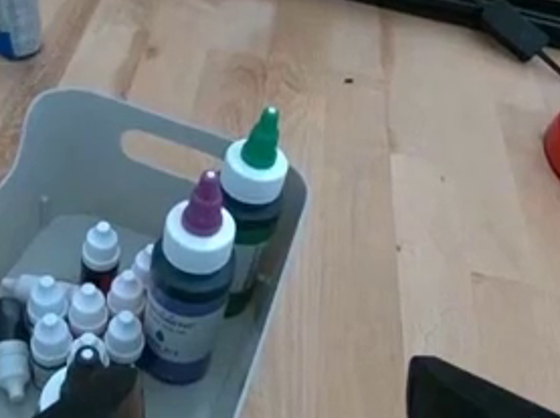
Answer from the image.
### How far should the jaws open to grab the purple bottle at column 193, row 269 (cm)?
3.2 centimetres

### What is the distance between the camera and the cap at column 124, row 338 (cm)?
28.0 centimetres

